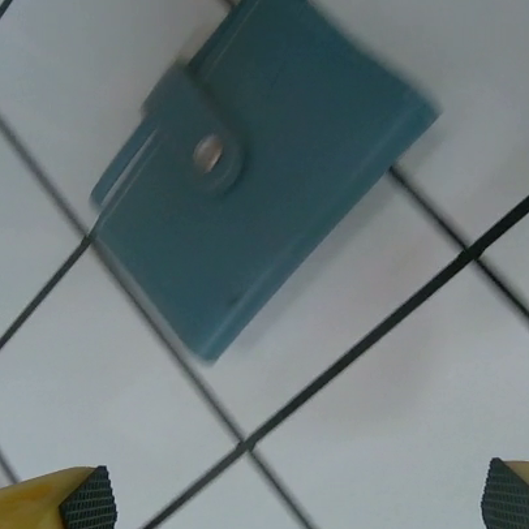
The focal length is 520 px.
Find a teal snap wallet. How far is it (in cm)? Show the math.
Location: (261, 167)
Edges: (133, 280), (349, 41)
Apparent span = √((349 − 133)² + (280 − 41)²) = 322 px
Actual span ≈ 10.5 cm
Distance = focal length × actual span ÷ apparent span = 520 × 10.5 ÷ 322 = 17.0 cm
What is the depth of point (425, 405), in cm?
16.2
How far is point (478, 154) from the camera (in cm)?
15.4
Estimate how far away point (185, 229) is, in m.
0.171
